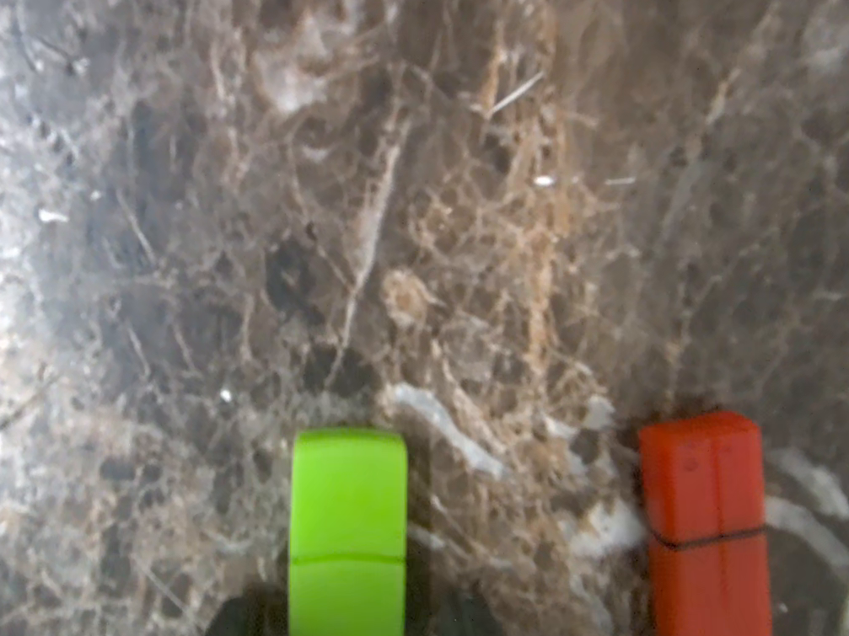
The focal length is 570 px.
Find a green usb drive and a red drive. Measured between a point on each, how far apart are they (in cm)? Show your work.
Green usb drive: pixel (346, 548), depth ≈ 8.8 cm
Red drive: pixel (700, 457), depth ≈ 8.9 cm
Difference across the image ≈ 5.7 cm
Depth difference = 8.9 - 8.8 = 0.1 cm
Total distance = √(difference across the image² + depth difference²) = √(5.7² + 0.1²) = 5.7 cm
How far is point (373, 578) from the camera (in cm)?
8.8
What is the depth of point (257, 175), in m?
0.09
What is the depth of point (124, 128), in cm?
8.7
